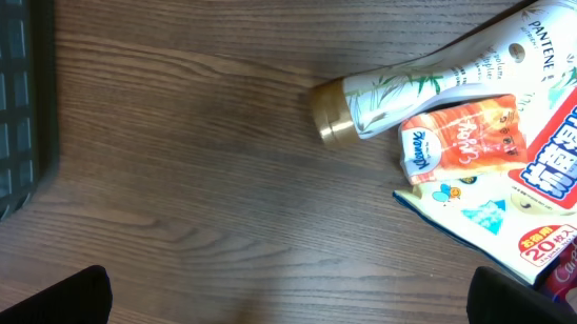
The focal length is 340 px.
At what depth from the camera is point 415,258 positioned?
311 millimetres

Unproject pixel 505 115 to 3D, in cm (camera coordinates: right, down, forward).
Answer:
(14.4, -3.1, 22.8)

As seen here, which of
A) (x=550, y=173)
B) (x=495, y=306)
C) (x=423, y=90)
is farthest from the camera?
(x=550, y=173)

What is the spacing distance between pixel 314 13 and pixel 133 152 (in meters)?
0.202

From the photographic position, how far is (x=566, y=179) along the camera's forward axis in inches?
9.11

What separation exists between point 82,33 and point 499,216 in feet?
1.189

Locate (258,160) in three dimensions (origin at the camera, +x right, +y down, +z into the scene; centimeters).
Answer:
(-2.7, -0.1, 30.3)

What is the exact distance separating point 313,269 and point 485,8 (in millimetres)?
258

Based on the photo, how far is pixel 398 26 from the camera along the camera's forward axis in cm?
25.8

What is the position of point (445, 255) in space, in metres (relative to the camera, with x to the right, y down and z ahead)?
(0.141, 0.084, 0.307)

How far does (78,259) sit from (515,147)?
1.366 ft

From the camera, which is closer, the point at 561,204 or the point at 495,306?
the point at 495,306

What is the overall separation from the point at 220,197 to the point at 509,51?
247 mm

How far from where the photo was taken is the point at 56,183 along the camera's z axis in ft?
1.106

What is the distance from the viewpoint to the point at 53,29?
0.289m

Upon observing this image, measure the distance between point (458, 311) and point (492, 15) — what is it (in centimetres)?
25.9

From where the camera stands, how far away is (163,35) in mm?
281

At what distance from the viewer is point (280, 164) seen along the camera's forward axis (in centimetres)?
30.1

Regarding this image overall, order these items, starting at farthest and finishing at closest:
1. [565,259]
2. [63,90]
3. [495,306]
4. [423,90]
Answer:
[63,90] > [565,259] > [423,90] > [495,306]

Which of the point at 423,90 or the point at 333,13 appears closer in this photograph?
the point at 423,90

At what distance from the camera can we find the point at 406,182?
0.957 ft

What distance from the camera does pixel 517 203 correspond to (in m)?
0.241

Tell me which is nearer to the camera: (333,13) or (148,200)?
(333,13)
